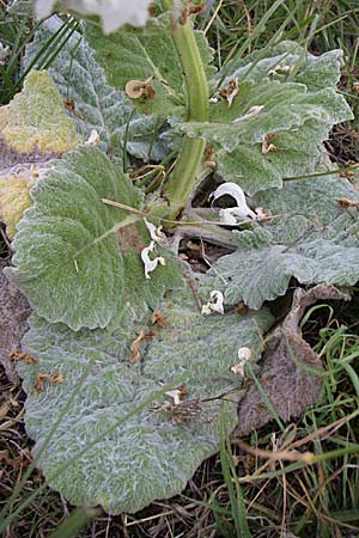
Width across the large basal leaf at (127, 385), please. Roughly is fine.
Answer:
14 cm.
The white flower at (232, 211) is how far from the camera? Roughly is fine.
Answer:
87 cm.
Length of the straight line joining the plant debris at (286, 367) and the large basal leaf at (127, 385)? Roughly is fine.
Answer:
10 cm.
